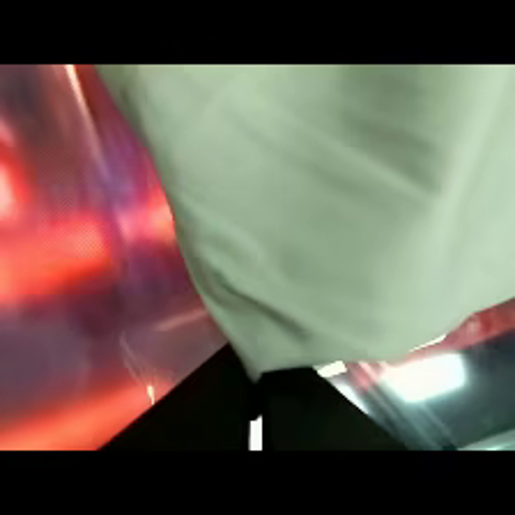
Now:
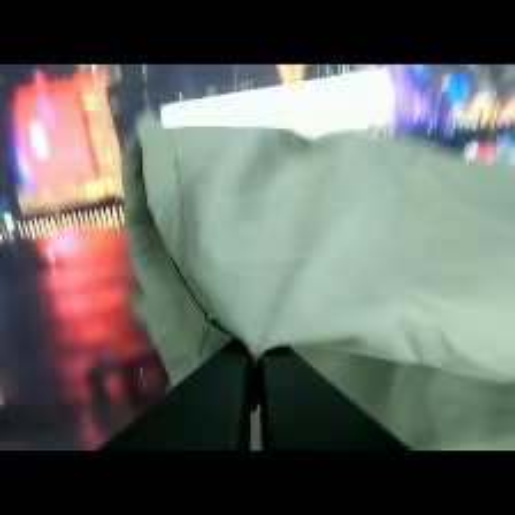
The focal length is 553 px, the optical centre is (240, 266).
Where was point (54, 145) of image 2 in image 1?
out of view
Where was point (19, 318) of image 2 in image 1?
out of view
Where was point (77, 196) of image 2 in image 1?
out of view
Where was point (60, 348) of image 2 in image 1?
out of view
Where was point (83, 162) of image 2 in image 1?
out of view
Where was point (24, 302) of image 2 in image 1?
out of view
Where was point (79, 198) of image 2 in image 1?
out of view
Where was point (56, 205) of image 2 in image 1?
out of view
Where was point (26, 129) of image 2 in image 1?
out of view
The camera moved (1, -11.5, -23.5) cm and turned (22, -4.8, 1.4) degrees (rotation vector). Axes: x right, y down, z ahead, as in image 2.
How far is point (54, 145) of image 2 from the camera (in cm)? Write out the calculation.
Same point in image 1: out of view, so can't triangulate
Estimated depth ≈ 38.4 cm
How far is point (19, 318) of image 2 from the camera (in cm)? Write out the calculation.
Same point in image 1: out of view, so can't triangulate
Estimated depth ≈ 37.6 cm
